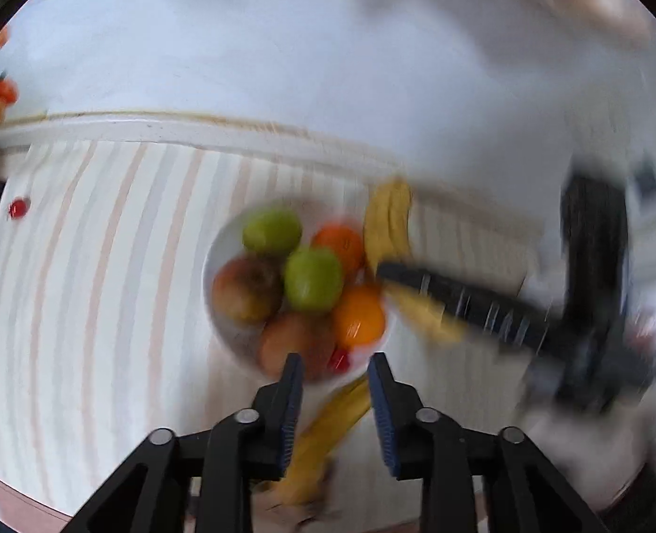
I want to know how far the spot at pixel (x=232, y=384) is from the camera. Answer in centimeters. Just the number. 26.7
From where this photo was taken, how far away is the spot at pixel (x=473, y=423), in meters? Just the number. 0.366
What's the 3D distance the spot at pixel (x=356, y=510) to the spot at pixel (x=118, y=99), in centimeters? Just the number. 60.6
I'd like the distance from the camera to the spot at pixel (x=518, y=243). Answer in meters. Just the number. 0.535
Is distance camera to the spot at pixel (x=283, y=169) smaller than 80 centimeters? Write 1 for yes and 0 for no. 1
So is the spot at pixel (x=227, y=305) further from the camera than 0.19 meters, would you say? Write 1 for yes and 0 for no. 1
